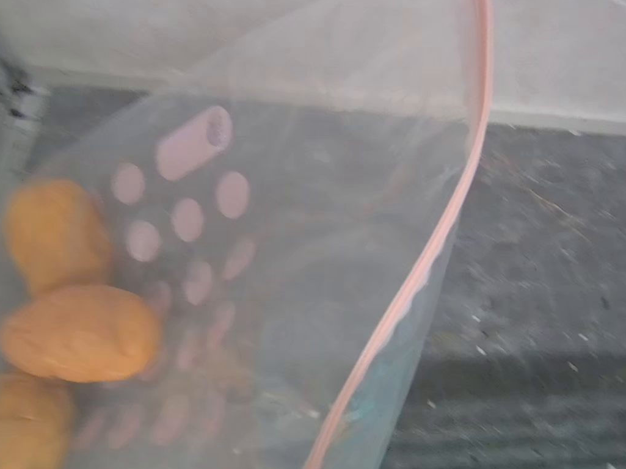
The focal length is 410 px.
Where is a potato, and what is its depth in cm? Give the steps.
Position in the image: (87, 335)
Edges: (77, 286), (81, 381)
Size in the image = sqrt((81 - 77)**2 + (381 - 286)**2) = 95 px
Actual size ~ 6.1 cm
Depth = focal length * actual size / size in the image = 410 * 6.1 / 95 = 26.3 cm
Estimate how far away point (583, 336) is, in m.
0.329
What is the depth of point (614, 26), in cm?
35.2
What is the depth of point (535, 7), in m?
0.344
